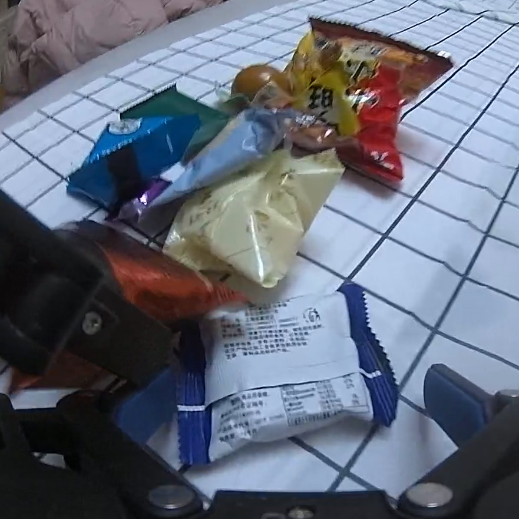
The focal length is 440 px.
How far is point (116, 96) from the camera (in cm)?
32.9
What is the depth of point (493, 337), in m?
0.187
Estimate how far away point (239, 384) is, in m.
0.149
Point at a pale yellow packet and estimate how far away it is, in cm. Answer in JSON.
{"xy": [247, 226], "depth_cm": 17.2}
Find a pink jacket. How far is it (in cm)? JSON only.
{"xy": [86, 8], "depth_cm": 77.6}
